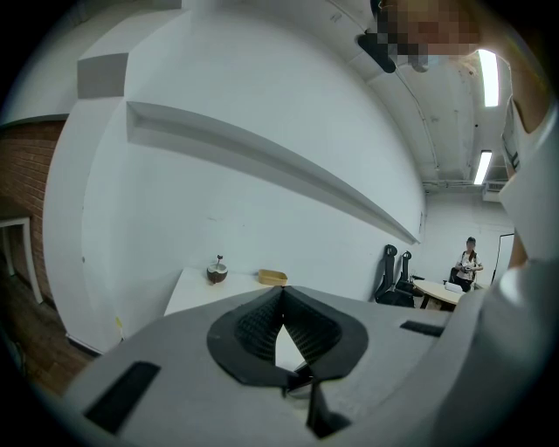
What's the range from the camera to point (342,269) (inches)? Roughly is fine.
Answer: 48 in.
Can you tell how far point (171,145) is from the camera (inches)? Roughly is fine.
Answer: 21 in.
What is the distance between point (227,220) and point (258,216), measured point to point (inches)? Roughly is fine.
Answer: 7 in.
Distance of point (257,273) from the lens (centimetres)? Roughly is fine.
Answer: 81 cm.
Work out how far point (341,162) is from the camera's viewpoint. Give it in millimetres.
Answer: 884 mm.
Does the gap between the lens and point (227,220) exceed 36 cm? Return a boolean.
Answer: True
